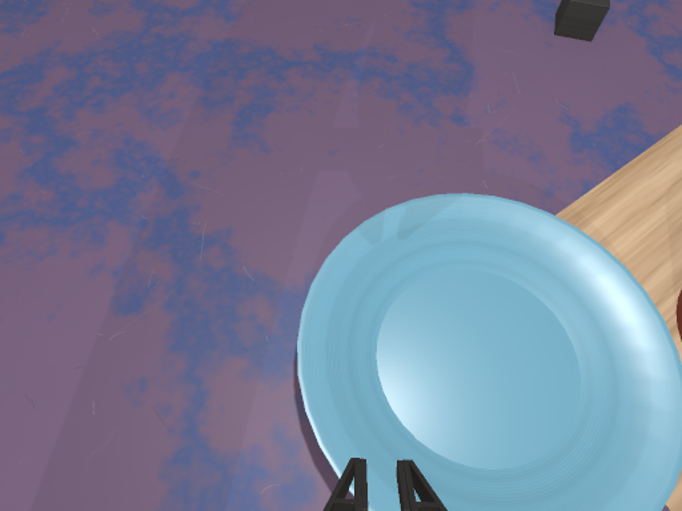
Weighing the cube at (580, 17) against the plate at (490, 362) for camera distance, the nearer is the plate.
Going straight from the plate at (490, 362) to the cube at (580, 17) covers 0.308 m.
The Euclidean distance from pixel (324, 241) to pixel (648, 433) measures 0.195 m.
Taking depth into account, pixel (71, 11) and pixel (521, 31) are 0.387 m apart.
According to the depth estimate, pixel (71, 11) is 0.398 m from the camera.
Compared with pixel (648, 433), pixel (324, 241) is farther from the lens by 0.069 m.
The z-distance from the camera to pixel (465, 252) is 0.279 m.
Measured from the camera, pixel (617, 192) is 0.315 m away.
